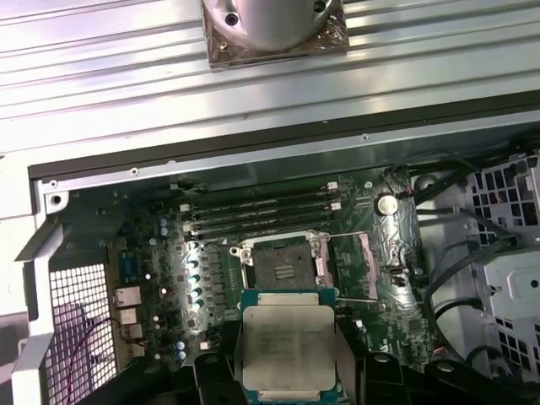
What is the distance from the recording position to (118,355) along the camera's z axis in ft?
0.997

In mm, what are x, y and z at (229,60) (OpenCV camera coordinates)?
(-43, -163, 373)

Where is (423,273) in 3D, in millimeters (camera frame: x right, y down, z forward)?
(156, 68, 335)

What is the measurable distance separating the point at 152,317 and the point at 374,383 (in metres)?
0.288

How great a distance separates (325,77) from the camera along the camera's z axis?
0.379 m

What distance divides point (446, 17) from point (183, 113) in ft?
1.040

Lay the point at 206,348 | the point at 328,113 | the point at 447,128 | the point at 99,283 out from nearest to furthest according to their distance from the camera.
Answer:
1. the point at 447,128
2. the point at 99,283
3. the point at 206,348
4. the point at 328,113

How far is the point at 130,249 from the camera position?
34.3 centimetres

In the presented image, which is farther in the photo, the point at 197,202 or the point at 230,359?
the point at 197,202

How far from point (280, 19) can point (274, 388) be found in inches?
12.53

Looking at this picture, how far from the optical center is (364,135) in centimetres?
19.7

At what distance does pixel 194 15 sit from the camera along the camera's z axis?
0.389m

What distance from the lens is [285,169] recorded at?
293 millimetres

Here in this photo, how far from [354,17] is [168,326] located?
39.5 centimetres

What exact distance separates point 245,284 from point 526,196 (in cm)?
25.8

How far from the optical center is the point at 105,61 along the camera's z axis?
0.383 meters

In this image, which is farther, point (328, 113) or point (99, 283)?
point (328, 113)

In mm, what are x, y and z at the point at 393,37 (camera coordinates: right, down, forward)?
(143, -192, 378)

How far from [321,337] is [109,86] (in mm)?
366

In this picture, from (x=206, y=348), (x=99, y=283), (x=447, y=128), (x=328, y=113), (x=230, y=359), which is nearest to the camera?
(x=230, y=359)

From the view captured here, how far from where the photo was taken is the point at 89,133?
0.378 m

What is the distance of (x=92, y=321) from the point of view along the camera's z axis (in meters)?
0.274

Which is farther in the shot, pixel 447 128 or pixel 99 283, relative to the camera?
pixel 99 283
